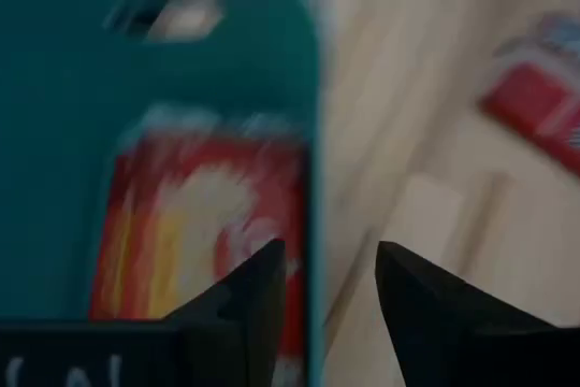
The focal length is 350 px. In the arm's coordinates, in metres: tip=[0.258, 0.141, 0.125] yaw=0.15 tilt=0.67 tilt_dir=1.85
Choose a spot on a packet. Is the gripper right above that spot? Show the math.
Packet: at (201, 242)
Where the gripper would land: (341, 285)
Offset right in the picture ≈ -0.077 m
Offset up in the picture ≈ 0.021 m
Picture right, in the arm's axes = (cos(yaw), sin(yaw)) = (cos(0.15), sin(0.15)) = (0.989, 0.149)
Picture up, in the arm's axes = (-sin(yaw), cos(yaw)) = (-0.149, 0.989)
Move = offset right · picture right + offset up · picture up = -0.077 · (0.989, 0.149) + 0.021 · (-0.149, 0.989) = (-0.079, 0.009) m
New position = tip + move = (0.258, 0.141) + (-0.079, 0.009) = (0.179, 0.150) m
Length of the move = √((-0.079)² + 0.009²) = 0.080 m
Lined up (within 0.02 m)? 0.080 ≥ 0.02, so no
